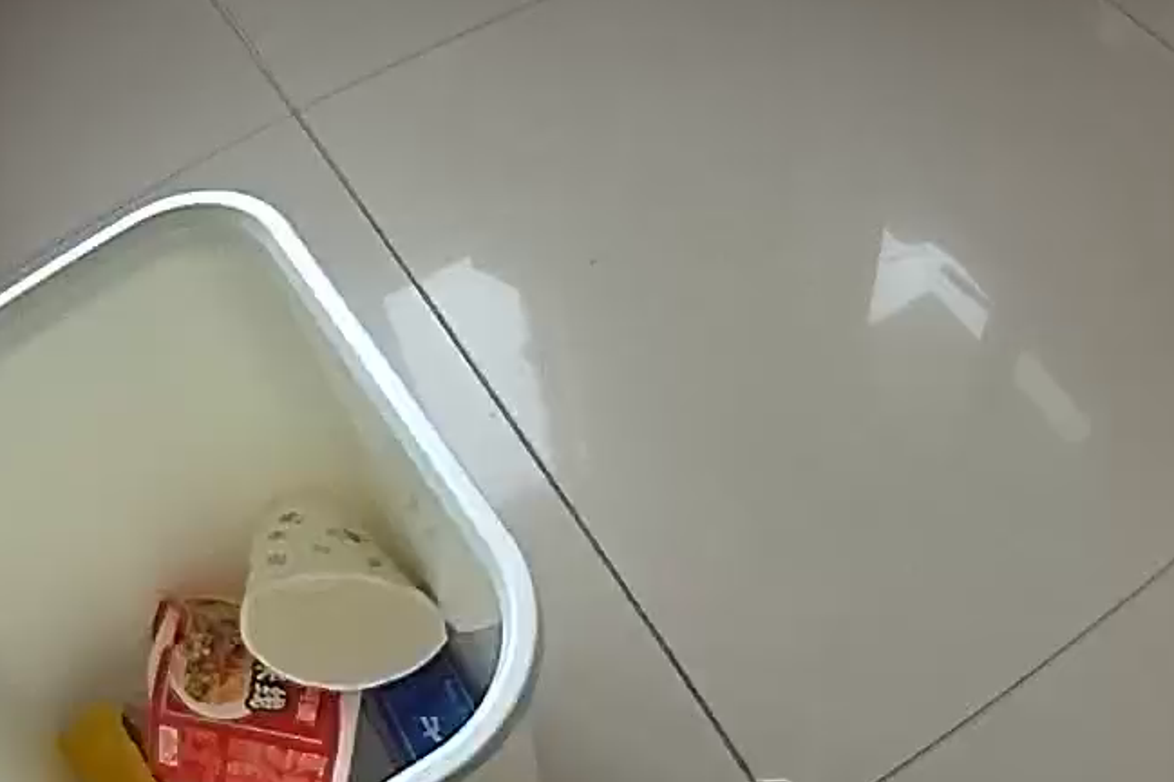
Dragging the red snack pack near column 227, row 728 to the right in the image: away from the centre or toward the centre?
=> toward the centre
Where, left or right, would the red snack pack be in a top-bottom flipped copy of the picture?
=> left
If something struck the white paper cup on its right as seen in the photo, would the white paper cup move toward the edge or the middle of the frame?
=> the edge
With sorted(objs, key=lambda o: -o.x), would the white paper cup appear before or after a detection at the image's centre column?
=> after
